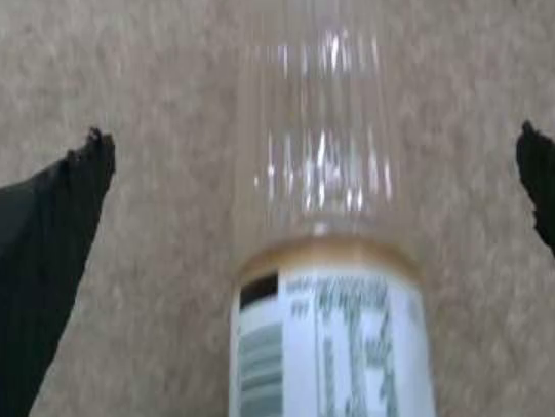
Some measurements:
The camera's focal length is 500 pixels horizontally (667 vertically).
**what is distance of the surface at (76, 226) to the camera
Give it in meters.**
That's 0.104 m.

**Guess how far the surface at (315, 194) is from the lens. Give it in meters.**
It's roughly 0.134 m from the lens.

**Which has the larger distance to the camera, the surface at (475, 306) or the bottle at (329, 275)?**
The surface at (475, 306), I'd say.

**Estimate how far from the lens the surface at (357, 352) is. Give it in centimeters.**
It's about 11.4 cm away.

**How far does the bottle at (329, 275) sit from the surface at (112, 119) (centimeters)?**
The distance is about 10.4 cm.

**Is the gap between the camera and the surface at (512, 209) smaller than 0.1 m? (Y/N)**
N

